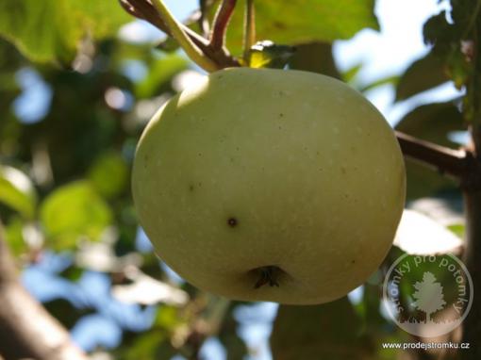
**Question:** In this picture, how far from the camera is the brown branch seen at (434, 155)? Report lengths in cm. Number only.
**Answer:** 38.7

**Question:** How far is the yellow-green apple seen at (271, 185) from where the picture was taken? Report lengths in cm. Number only.
**Answer:** 30.7

**Question:** What is the Euclidean distance between the yellow-green apple seen at (271, 185) and the brown branch seen at (434, 155)? Report lengths in cm. Number only.
**Answer:** 9.8

**Question:** How far from pixel (476, 266) is pixel (224, 257)? Report lengths in cm. Number only.
**Answer:** 10.5

**Question:** I want to know how far pixel (335, 165) is from pixel (124, 286). Report lengths in cm. Number only.
**Answer:** 28.1

**Question:** Hey, which is nearer the camera, pixel (124, 286) or pixel (476, 266)?
**Answer:** pixel (476, 266)

**Question:** Find the distance between pixel (224, 257) and the camera. Report lengths in cm. Number only.
**Answer:** 31.9

**Question:** Check whether the distance from the camera to pixel (335, 165) is below 46cm. Write 1 for yes and 0 for no.
**Answer:** 1

